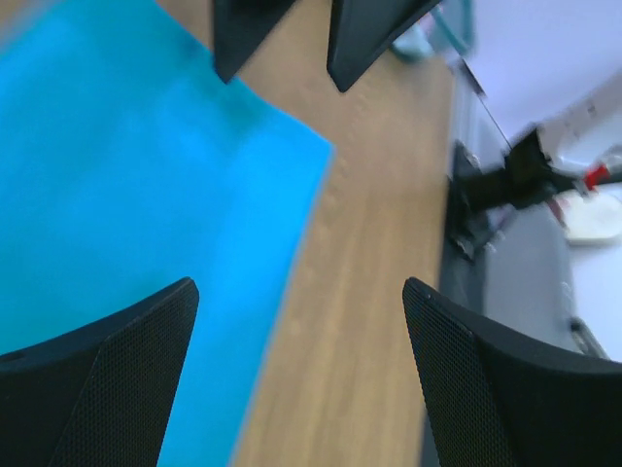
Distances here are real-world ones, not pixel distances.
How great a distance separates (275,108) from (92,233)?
7.51 inches

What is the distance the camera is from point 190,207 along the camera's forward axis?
0.248m

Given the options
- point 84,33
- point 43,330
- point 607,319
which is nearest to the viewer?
point 43,330

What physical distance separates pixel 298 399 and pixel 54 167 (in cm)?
21.5

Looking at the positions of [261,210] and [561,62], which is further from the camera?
[561,62]

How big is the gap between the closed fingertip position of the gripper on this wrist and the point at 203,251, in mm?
118

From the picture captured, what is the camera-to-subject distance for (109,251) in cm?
20.6

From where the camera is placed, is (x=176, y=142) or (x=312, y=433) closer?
(x=176, y=142)

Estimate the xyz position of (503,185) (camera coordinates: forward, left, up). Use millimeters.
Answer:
(512, -258, 73)

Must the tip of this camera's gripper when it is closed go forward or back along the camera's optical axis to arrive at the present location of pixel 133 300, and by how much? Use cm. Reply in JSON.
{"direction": "forward", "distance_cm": 5.9}

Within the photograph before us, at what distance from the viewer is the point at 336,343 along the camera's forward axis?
32.0cm

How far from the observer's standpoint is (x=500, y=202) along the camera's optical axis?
526 millimetres

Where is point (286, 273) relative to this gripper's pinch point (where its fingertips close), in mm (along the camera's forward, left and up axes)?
(146, 16, -11)

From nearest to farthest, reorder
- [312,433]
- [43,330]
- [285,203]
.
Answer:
[43,330]
[312,433]
[285,203]

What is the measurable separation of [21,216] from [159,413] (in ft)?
0.436

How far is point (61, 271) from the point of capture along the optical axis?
18.7 centimetres

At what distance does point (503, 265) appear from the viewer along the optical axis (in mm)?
657

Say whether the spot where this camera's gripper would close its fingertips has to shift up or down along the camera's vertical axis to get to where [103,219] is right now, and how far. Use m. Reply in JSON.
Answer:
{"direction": "up", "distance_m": 0.027}

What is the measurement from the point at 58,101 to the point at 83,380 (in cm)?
19.1

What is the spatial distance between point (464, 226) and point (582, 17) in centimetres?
45.3

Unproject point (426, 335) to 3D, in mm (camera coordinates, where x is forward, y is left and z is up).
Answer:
(121, -36, -31)

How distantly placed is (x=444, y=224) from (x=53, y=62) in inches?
18.23

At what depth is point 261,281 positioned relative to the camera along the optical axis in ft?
0.908

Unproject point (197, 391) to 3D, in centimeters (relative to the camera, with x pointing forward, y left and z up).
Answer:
(22.3, 6.8, -9.0)

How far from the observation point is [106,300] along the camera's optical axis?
19.9 centimetres

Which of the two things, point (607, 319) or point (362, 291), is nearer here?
point (362, 291)

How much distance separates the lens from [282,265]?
0.967 ft
